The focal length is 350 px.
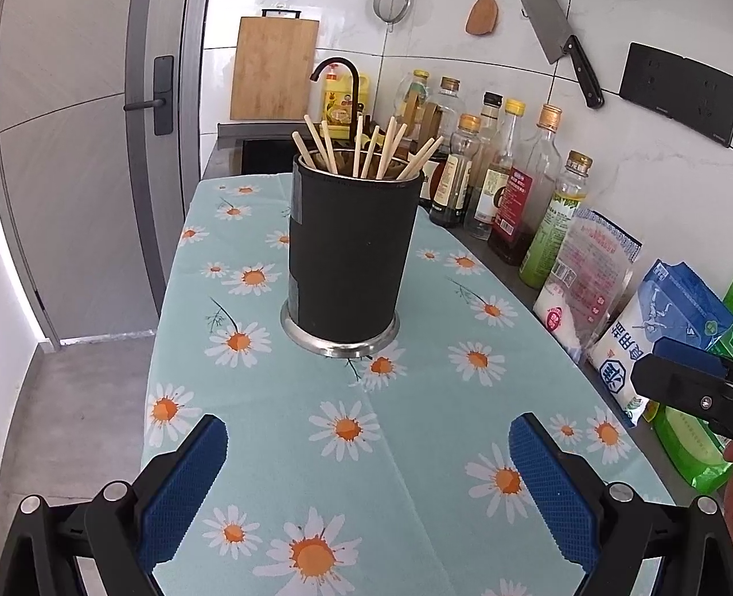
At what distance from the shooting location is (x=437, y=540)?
191 millimetres

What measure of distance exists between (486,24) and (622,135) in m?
0.387

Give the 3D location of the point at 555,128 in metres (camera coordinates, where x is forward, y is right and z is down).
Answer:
(0.418, 0.270, -0.249)

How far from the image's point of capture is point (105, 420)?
3.409ft

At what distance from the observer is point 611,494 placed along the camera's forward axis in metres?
0.060

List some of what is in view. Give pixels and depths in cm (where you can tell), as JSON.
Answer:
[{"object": "tablecloth", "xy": [427, 481], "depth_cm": 22.8}, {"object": "chopsticks", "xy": [369, 151]}, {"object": "holder", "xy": [350, 257], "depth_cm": 26.8}]

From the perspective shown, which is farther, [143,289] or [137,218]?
[143,289]

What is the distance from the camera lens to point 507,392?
30.8cm

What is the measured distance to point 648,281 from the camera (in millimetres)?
292

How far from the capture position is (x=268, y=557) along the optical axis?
168 mm

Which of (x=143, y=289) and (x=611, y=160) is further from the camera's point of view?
(x=143, y=289)

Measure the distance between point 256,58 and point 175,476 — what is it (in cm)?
118.6

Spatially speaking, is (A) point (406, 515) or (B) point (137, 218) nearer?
(A) point (406, 515)

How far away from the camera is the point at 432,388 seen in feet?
0.990

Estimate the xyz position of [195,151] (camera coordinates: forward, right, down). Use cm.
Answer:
(104.5, -58.3, -50.9)

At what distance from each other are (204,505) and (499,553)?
203 mm

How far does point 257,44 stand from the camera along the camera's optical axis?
86.2 cm

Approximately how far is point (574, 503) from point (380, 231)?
224mm
